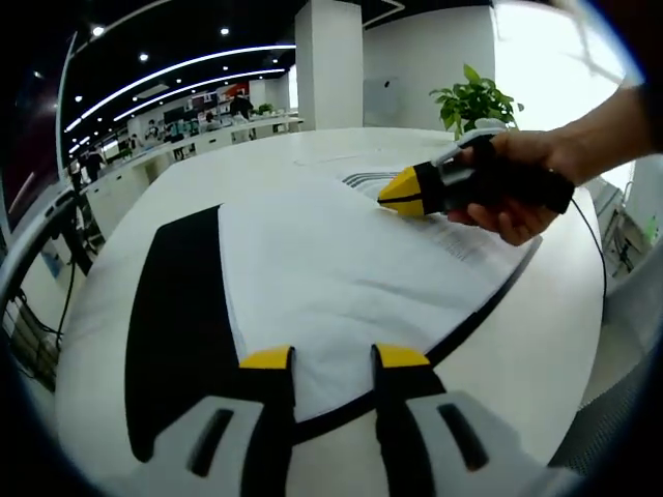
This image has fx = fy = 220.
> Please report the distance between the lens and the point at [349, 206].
26 centimetres
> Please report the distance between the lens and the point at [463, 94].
60 centimetres
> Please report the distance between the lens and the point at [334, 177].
34 centimetres
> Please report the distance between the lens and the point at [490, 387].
9 centimetres
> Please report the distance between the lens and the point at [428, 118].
231 centimetres
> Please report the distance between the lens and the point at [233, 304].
15 centimetres
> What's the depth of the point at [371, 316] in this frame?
14 centimetres
